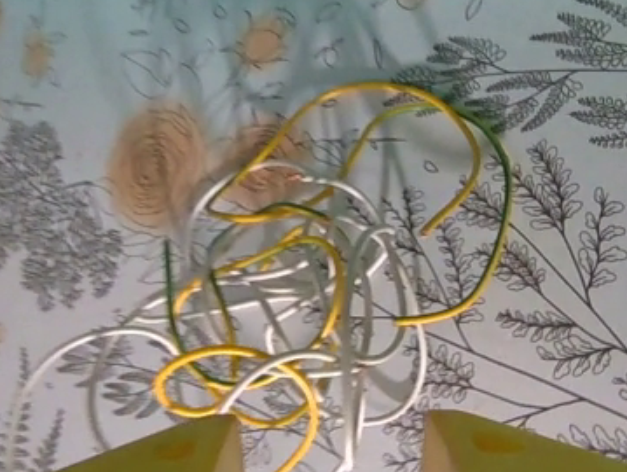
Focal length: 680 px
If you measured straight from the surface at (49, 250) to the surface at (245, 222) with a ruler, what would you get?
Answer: about 84 mm
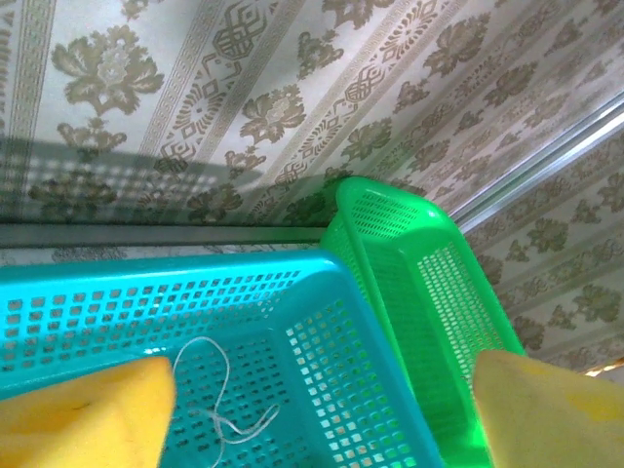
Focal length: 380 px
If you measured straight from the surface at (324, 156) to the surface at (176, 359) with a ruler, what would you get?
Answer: about 267 mm
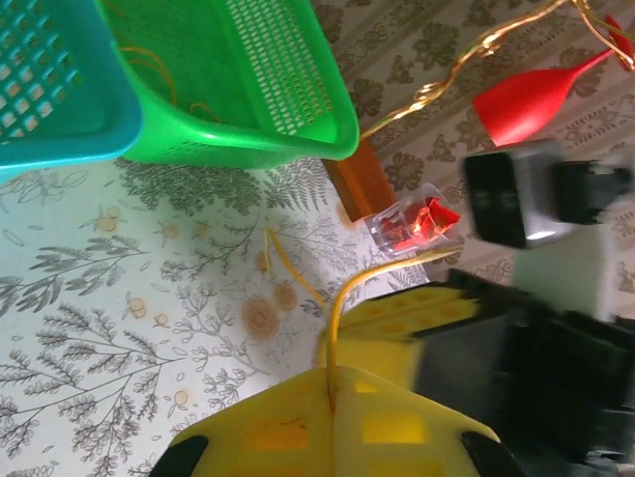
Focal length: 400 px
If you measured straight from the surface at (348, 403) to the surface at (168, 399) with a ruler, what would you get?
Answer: about 230 mm
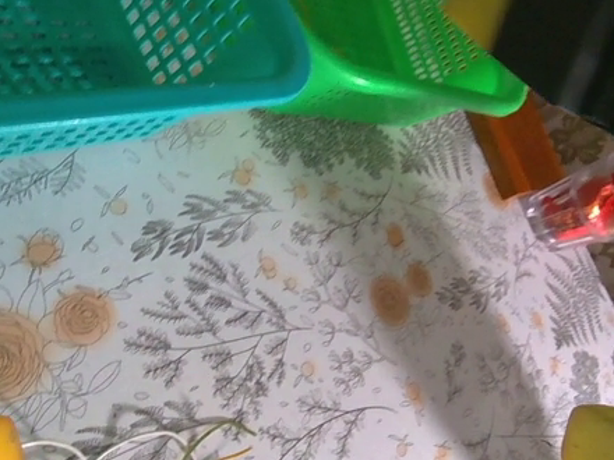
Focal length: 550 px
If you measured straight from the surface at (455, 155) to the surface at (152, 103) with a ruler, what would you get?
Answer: about 383 mm
